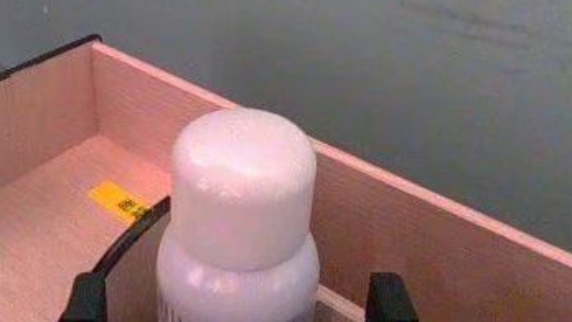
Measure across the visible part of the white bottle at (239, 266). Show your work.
Real size ≈ 4.2 cm
Edge pixels: (157, 268), (318, 265)
Size in pixels = √((318 − 157)² + (268 − 265)²) = 161 px
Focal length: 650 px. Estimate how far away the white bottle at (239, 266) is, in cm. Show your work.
Depth = focal length × real size ÷ size in pixels = 650 × 4.2 ÷ 161 = 17.0 cm
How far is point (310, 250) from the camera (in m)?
0.168
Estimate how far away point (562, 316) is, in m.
0.204
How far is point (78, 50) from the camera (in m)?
0.316
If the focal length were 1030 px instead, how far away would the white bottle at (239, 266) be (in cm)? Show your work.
Depth = focal length × real size ÷ size in pixels = 1030 × 4.2 ÷ 161 = 26.9 cm
